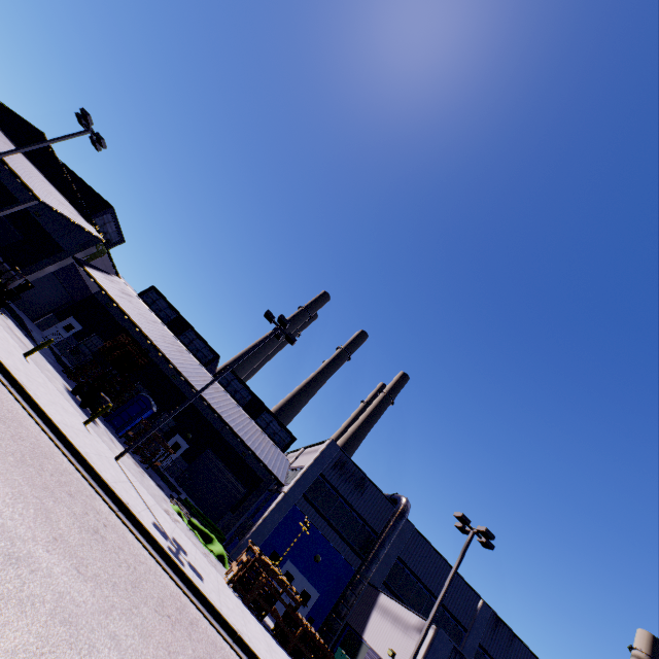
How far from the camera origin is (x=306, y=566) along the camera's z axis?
21.6 metres

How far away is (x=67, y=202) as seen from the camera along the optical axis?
26688 mm

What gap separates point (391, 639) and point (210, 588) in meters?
12.1

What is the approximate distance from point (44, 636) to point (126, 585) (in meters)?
3.29

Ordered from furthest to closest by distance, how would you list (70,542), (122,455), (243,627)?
(122,455)
(243,627)
(70,542)

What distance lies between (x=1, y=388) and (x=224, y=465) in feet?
71.8

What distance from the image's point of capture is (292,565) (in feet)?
70.4

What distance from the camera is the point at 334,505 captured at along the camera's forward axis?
2377 centimetres

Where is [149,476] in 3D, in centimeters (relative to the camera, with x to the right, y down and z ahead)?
(-1123, 917, 2059)

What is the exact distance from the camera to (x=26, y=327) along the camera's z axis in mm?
22859

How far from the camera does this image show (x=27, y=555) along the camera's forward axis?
469 cm

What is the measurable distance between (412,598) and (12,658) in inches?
1051

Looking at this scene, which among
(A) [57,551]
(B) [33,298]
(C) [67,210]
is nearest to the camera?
(A) [57,551]

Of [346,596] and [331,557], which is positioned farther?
[331,557]

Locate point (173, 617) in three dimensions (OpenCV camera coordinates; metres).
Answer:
(-3.51, 6.48, 7.41)

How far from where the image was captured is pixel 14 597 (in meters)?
3.90

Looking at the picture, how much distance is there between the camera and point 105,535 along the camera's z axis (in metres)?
7.66

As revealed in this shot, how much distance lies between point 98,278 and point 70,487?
23.2m

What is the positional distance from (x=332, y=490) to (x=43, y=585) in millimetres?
21596

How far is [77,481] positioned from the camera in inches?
351

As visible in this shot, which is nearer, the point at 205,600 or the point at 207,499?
the point at 205,600

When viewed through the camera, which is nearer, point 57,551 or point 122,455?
point 57,551

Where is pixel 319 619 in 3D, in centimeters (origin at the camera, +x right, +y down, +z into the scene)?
(-62, 1824, 2073)
